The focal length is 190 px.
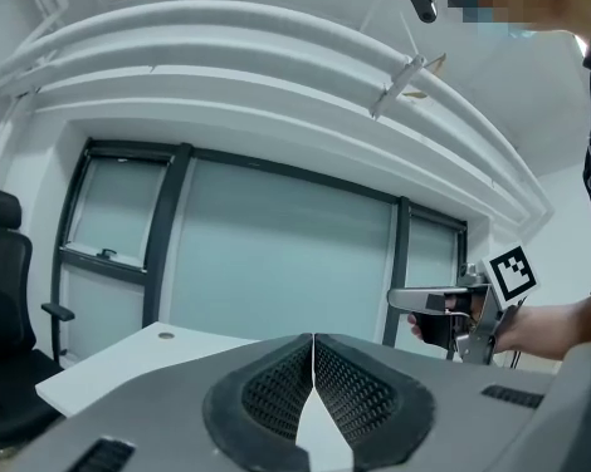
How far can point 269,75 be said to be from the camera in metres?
0.80

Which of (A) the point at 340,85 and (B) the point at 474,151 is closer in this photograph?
(A) the point at 340,85

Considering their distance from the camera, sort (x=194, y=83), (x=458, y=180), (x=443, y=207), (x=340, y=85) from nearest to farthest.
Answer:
(x=340, y=85) → (x=194, y=83) → (x=458, y=180) → (x=443, y=207)

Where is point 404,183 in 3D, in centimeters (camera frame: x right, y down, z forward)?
(79.2, -39.1, 123.8)

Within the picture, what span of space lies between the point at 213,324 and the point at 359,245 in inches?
47.21

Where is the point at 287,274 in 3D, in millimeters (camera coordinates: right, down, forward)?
(-58, 264, 1289)

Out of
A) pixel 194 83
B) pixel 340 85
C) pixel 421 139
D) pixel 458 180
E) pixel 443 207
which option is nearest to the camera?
pixel 340 85

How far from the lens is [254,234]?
1284 millimetres

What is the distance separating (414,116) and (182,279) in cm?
174.6

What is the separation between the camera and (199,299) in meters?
1.17

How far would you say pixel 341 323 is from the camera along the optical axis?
1317 millimetres

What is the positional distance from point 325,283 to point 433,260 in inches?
44.42

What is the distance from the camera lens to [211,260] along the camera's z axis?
1214 millimetres

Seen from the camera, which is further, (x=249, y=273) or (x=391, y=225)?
(x=391, y=225)

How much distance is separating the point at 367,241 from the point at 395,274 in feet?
1.15

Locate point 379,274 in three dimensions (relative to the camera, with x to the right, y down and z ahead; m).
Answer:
(0.671, 0.310, 1.419)

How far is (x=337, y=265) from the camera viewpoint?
1.36m

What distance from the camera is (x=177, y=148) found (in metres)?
1.17

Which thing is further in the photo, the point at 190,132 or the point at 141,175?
the point at 141,175

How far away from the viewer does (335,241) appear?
1.38 meters

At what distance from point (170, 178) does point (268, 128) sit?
2.360 feet

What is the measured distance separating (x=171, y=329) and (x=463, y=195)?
225.4 centimetres

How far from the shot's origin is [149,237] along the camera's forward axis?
42.35 inches
